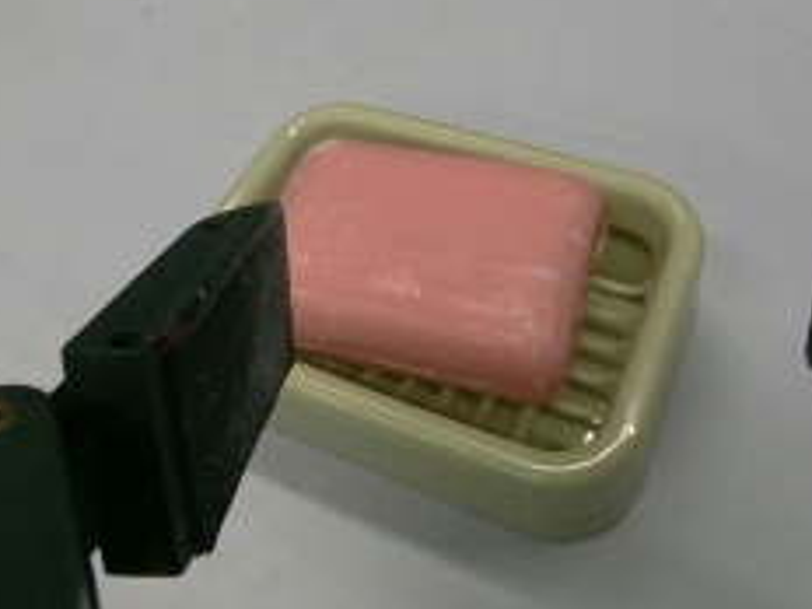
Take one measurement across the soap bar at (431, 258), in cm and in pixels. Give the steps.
True size ~ 5.3 cm
Edges: (406, 373), (454, 154)
Size in pixels = sqrt((454 - 406)**2 + (373 - 154)**2) = 224 px
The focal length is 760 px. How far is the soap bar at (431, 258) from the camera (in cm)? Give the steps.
Distance from the camera = focal length * true size / size in pixels = 760 * 5.3 / 224 = 18.0 cm
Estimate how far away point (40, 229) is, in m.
0.246
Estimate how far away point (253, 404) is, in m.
0.087
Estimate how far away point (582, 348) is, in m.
0.183
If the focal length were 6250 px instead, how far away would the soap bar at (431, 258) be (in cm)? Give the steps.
Distance from the camera = focal length * true size / size in pixels = 6250 * 5.3 / 224 = 147.9 cm
